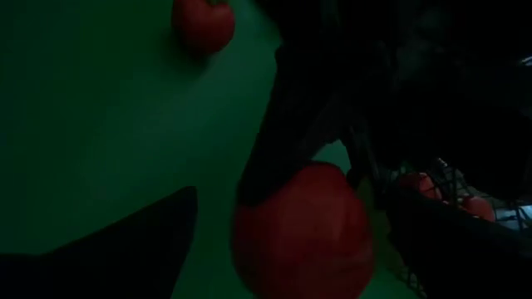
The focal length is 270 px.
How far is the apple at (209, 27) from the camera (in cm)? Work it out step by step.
Real size ≈ 6.8 cm
Endpoints: (172, 27), (234, 27)
Size in pixels = 234 - 172 = 62 px
Depth = focal length * real size / size in pixels = 270 * 6.8 / 62 = 29.6 cm
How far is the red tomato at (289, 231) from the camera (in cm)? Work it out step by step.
Real size ≈ 6.1 cm
Endpoints: (233, 231), (370, 231)
Size in pixels = 370 - 233 = 137 px
Depth = focal length * real size / size in pixels = 270 * 6.1 / 137 = 12.0 cm
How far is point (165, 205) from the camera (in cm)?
8.5
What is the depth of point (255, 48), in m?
0.403
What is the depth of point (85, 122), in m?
0.227
